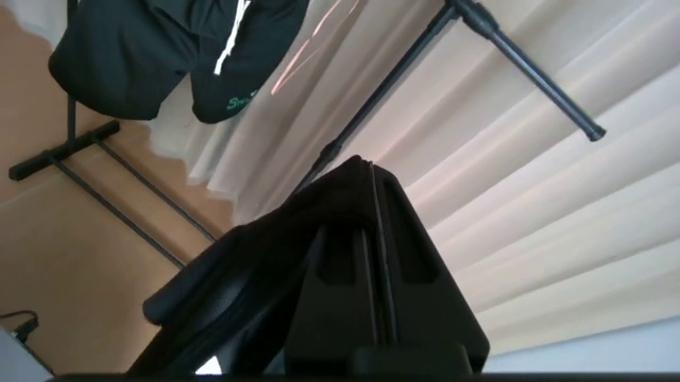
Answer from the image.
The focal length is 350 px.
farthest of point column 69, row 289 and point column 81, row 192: Point column 81, row 192.
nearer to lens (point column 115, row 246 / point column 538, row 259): Point column 538, row 259.
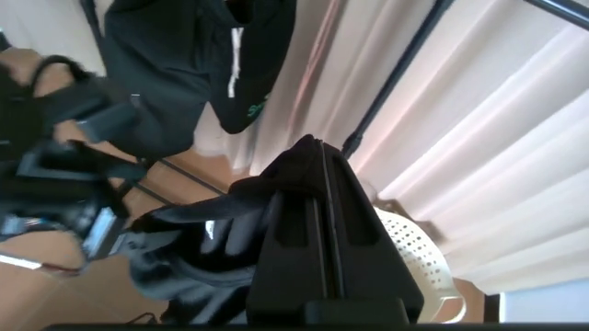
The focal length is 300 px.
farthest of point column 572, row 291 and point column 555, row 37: Point column 572, row 291.
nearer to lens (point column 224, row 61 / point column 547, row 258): Point column 224, row 61.
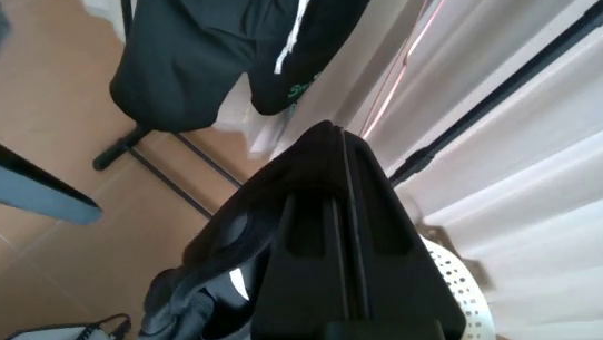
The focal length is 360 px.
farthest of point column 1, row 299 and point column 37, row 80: Point column 37, row 80.
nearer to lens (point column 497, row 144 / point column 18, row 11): Point column 497, row 144.
